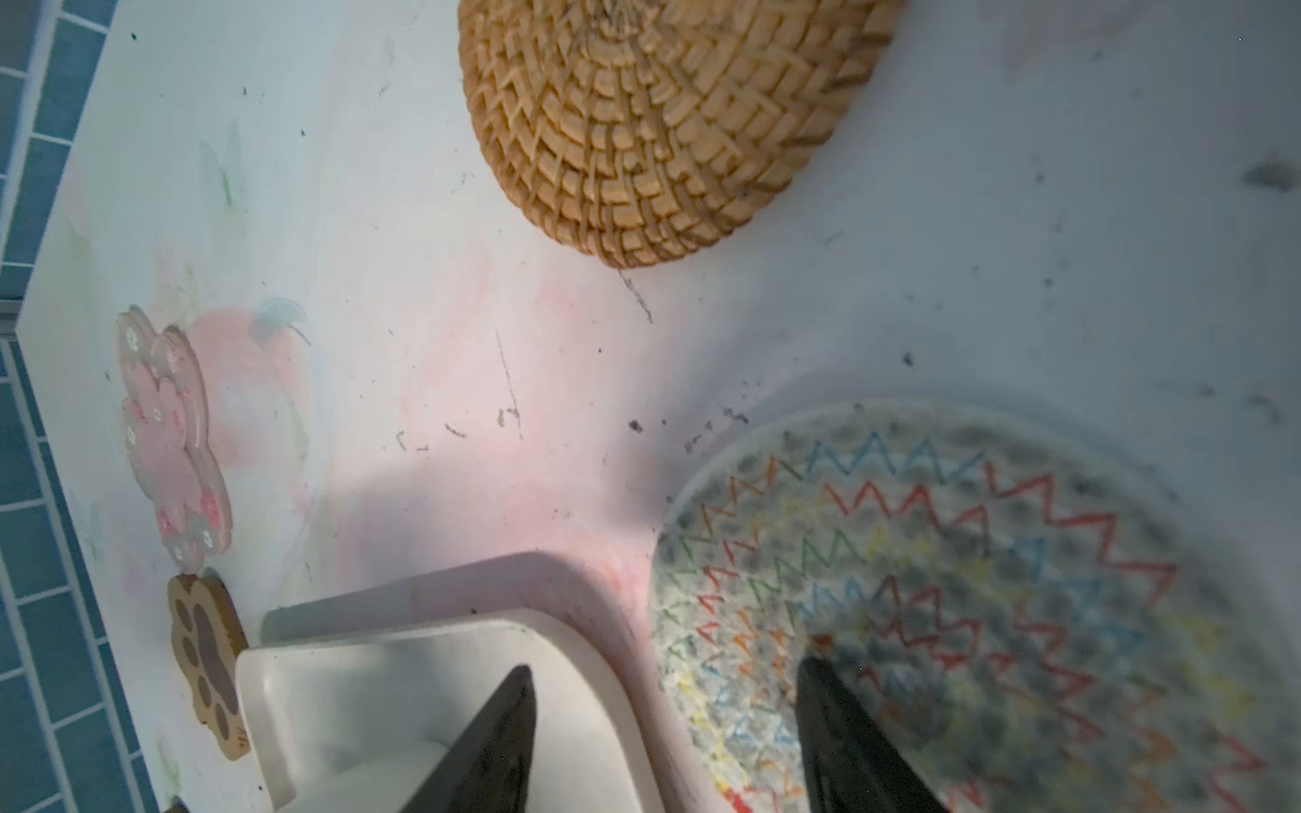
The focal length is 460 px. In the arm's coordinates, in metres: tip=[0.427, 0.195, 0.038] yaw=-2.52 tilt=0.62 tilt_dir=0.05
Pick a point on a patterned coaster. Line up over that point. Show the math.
Patterned coaster: at (986, 597)
Where the gripper would land: (705, 627)
Error right in the picture ≈ 0.056 m
Error up in the picture ≈ 0.021 m
Picture right, in the arm's axes = (cos(yaw), sin(yaw)) = (cos(-2.52), sin(-2.52)) = (-0.813, -0.582)
Picture up, in the arm's axes = (-sin(yaw), cos(yaw)) = (0.582, -0.813)
Move = error right × picture right + error up × picture up = 0.056 × (-0.813, -0.582) + 0.021 × (0.582, -0.813) = (-0.033, -0.050) m
Goal = tip + move = (0.427, 0.195) + (-0.033, -0.050) = (0.394, 0.145) m
Distance to move = √((-0.033)² + (-0.050)²) = 0.060 m
Lined up already (within 0.02 m)? 0.060 ≥ 0.02, so no
